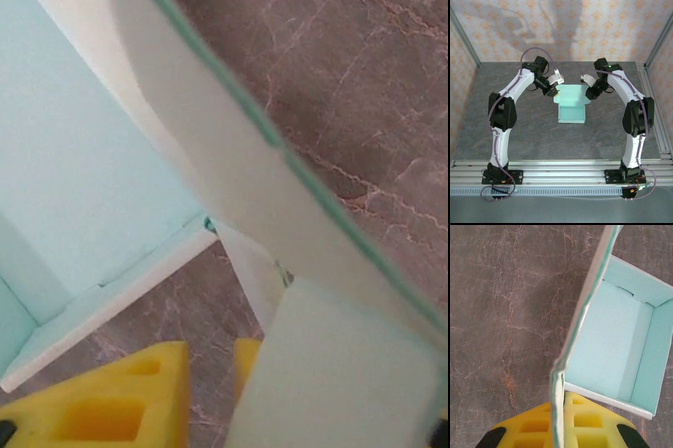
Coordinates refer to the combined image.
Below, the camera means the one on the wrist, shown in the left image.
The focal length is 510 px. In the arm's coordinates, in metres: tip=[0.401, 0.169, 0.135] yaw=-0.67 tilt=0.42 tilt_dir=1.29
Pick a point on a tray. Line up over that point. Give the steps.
Tray: at (11, 115)
Going straight down, the gripper lands at: (254, 241)
Offset right in the image ≈ -0.103 m
Offset up in the image ≈ 0.051 m
Image right, in the arm's axes = (cos(yaw), sin(yaw)) = (cos(-0.67), sin(-0.67)) = (0.784, -0.621)
Image up, in the arm's axes = (-sin(yaw), cos(yaw)) = (0.621, 0.784)
Move = offset right × image right + offset up × image up = -0.103 × (0.784, -0.621) + 0.051 × (0.621, 0.784) = (-0.049, 0.104) m
Target = tip + move = (0.401, 0.169) + (-0.049, 0.104) = (0.352, 0.273) m
Length of the move = √((-0.049)² + 0.104²) = 0.115 m
Already lined up (within 0.02 m)? 0.115 ≥ 0.02, so no
